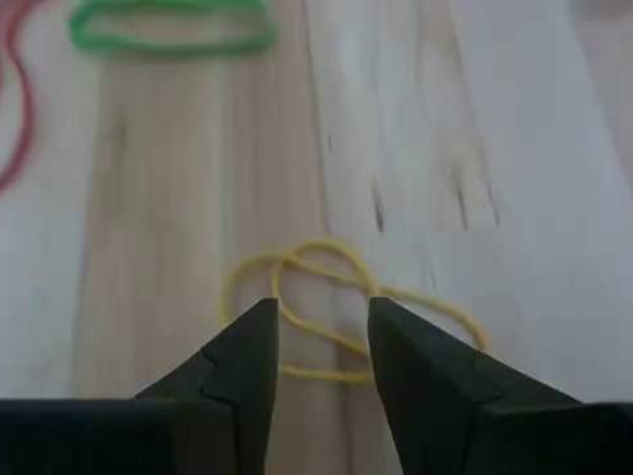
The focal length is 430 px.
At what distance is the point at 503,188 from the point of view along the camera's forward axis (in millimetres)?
142

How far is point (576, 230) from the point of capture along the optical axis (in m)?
0.14

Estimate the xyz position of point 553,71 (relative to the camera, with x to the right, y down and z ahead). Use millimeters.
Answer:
(84, -59, 158)

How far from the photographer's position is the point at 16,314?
0.395ft

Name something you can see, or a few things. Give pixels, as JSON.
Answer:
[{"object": "yellow rubber band", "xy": [338, 314]}]

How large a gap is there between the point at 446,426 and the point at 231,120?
0.12 meters

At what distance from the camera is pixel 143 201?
13.4 centimetres

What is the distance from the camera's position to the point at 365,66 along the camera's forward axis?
0.510ft

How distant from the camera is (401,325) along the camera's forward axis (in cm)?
8.9

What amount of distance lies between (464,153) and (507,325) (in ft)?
0.18

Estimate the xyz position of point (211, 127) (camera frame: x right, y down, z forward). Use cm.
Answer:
(-3.6, -3.8, 14.4)

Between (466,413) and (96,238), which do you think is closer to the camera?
(466,413)

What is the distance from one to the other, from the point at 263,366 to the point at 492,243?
89 mm

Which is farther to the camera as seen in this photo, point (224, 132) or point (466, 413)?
point (224, 132)

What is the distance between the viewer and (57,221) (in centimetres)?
13.1

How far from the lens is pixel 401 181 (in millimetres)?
141

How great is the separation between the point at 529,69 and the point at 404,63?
0.04 meters
